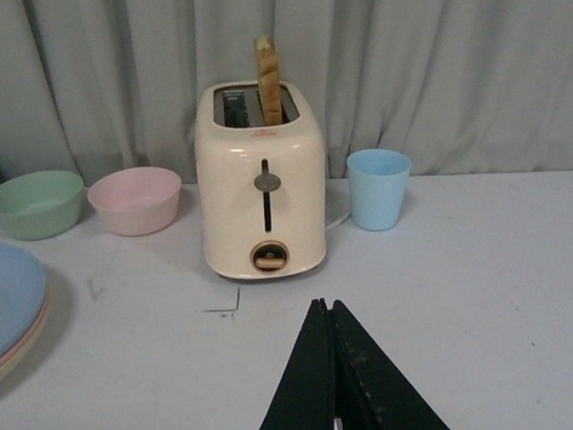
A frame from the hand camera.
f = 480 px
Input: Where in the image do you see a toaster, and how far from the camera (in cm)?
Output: (259, 189), 43.0 centimeters
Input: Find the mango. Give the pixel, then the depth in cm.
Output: Mango not found
